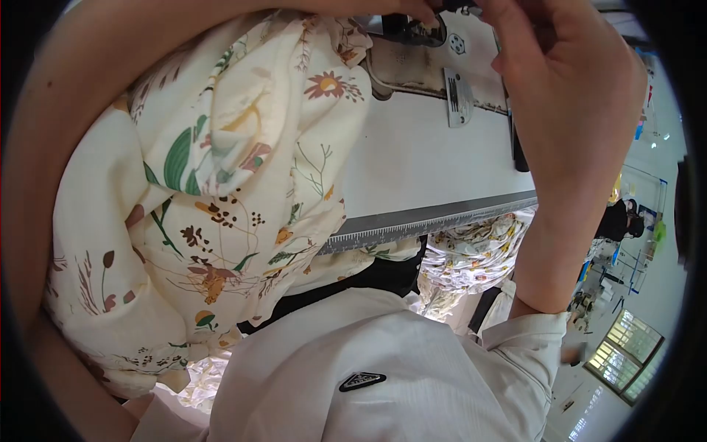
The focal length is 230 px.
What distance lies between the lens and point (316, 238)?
0.525 feet

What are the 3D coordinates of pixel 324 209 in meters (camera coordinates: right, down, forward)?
(-0.012, -0.003, 0.130)

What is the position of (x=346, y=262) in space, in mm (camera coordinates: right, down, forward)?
(0, 74, 343)

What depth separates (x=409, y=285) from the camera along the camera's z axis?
410mm

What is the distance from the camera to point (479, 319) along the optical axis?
66.98 inches

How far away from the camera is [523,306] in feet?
0.686

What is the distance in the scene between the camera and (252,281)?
11.1 cm

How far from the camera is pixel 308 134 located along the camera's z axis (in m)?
0.112

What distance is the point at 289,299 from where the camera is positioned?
0.298m

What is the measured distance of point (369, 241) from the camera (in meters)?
0.212

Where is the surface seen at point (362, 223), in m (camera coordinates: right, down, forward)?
(0.014, 0.008, 0.197)

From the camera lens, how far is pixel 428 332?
262mm
